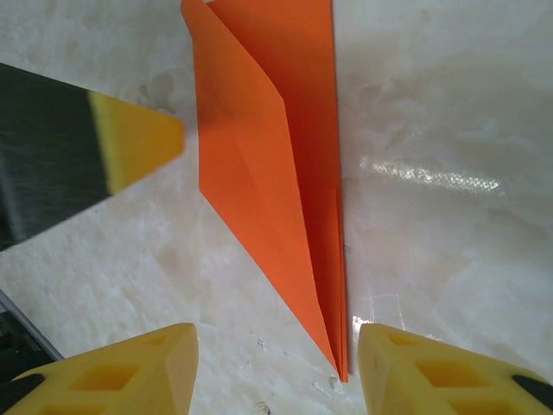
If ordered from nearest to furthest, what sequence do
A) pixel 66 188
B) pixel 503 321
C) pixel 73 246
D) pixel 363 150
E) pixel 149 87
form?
pixel 66 188
pixel 503 321
pixel 363 150
pixel 149 87
pixel 73 246

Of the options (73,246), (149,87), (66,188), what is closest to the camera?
(66,188)

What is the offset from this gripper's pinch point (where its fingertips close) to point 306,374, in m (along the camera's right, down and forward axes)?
(0.015, 0.049, 0.081)

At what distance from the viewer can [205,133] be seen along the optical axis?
203 mm

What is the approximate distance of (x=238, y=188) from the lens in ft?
0.62

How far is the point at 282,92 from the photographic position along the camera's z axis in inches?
6.64

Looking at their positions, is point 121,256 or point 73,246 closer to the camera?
point 121,256

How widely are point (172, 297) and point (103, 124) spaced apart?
16.2 cm

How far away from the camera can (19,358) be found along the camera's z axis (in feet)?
1.24

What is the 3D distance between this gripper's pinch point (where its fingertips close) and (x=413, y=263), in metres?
0.07

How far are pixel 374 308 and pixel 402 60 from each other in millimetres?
104

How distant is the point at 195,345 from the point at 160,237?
16.0cm

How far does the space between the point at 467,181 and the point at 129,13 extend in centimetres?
24.7

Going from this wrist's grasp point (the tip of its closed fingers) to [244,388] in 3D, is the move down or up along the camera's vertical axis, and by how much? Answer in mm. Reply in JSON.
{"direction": "down", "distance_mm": 70}

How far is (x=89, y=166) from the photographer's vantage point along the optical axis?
10.2 cm

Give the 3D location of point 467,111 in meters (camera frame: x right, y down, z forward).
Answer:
(0.070, -0.036, 0.123)

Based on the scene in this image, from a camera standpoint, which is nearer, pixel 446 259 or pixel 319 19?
pixel 446 259

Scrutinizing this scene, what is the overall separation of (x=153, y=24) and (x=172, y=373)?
22.8 cm

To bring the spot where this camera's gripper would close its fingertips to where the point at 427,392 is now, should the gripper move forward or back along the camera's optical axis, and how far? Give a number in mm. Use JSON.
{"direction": "back", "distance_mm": 36}

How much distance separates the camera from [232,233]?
197mm

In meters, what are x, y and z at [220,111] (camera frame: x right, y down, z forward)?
(-0.032, -0.057, 0.193)

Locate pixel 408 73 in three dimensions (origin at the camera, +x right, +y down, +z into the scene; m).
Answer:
(0.052, -0.055, 0.134)

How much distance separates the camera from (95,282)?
30.0cm

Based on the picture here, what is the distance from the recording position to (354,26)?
145 millimetres

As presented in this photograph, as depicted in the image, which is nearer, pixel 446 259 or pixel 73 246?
pixel 446 259

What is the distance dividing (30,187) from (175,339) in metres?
0.06

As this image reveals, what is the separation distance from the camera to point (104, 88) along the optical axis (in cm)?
26.7
